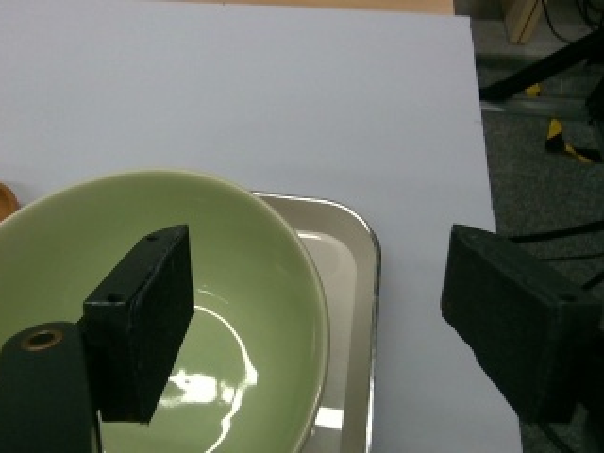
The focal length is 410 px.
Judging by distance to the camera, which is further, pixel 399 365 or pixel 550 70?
pixel 550 70

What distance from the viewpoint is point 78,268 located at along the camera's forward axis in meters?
0.151

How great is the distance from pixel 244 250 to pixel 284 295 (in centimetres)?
2.2

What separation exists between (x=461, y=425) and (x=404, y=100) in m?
0.189

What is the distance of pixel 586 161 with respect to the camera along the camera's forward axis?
3.456 ft

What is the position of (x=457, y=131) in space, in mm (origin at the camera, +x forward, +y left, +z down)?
(249, -93, -57)

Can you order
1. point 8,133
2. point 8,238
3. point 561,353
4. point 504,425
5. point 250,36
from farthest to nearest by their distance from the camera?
point 250,36 > point 8,133 > point 504,425 > point 8,238 > point 561,353

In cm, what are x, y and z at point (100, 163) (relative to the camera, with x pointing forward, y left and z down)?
(23.8, 12.0, -3.8)

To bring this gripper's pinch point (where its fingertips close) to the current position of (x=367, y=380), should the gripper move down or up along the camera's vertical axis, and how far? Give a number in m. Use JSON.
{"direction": "down", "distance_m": 0.051}

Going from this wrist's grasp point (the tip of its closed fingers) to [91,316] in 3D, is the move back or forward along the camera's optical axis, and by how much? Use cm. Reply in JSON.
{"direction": "back", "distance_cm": 4.9}

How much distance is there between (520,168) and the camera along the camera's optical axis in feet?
3.430

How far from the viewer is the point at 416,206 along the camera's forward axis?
218 mm

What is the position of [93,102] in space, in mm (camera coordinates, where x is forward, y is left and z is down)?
(271, 142, -84)

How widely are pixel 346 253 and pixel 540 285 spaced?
13.1 centimetres

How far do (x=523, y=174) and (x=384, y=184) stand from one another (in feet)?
3.141

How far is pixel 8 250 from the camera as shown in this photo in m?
0.132

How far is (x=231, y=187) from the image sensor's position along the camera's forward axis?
139mm

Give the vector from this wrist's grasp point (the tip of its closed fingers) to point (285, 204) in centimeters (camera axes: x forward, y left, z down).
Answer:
(8.7, 1.1, -1.7)

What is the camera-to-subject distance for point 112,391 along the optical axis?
66 millimetres

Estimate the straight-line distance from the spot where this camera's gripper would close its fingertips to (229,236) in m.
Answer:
0.047

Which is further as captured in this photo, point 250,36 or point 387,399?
point 250,36

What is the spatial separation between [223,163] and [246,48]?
0.118m

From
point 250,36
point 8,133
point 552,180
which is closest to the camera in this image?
point 8,133

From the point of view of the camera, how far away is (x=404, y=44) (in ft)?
0.988

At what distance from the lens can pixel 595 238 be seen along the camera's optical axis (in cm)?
93.1

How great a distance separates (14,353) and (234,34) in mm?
305

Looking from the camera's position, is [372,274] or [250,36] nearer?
[372,274]
